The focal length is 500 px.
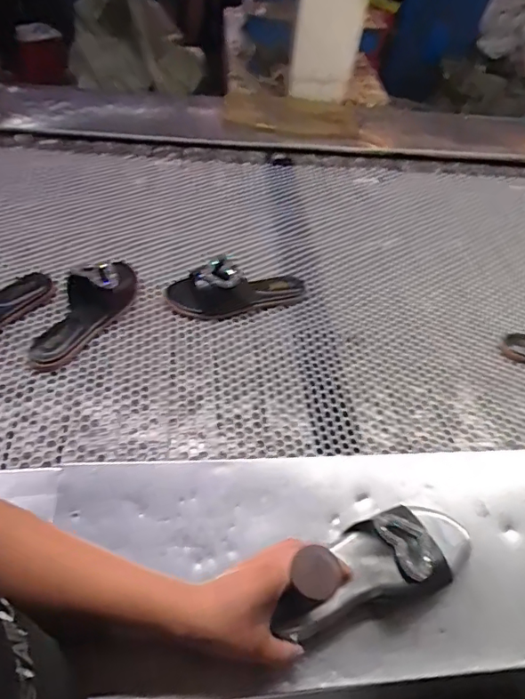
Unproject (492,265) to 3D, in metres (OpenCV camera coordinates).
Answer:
(0.464, -0.170, 1.002)

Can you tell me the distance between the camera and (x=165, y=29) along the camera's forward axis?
195.6 centimetres

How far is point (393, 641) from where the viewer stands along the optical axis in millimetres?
510

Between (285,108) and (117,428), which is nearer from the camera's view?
(117,428)

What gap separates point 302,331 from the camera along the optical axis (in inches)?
33.03

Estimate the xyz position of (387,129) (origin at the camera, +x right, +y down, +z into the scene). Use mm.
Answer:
(336, -592, 1332)

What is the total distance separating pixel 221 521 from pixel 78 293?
430 millimetres

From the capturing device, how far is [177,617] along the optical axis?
1.452 feet

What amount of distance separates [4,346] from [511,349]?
0.813 m

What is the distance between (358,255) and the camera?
103.3cm

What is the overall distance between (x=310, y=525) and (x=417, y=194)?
0.865 metres

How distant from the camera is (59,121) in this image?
121.8 cm

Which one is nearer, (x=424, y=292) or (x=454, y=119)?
(x=424, y=292)

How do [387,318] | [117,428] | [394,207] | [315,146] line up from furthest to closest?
[315,146], [394,207], [387,318], [117,428]

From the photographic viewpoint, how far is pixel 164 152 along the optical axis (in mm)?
1194

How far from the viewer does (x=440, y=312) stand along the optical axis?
90.3cm

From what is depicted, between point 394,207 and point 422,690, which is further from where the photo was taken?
point 394,207

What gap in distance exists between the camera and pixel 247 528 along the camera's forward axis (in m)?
0.570

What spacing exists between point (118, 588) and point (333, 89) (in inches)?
54.11

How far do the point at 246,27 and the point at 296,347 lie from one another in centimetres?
131.5

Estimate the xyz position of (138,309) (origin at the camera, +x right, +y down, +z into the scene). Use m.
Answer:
(-0.203, -0.065, 0.819)

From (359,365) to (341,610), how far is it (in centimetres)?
39.2

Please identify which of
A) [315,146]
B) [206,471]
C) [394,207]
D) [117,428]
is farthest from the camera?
[315,146]
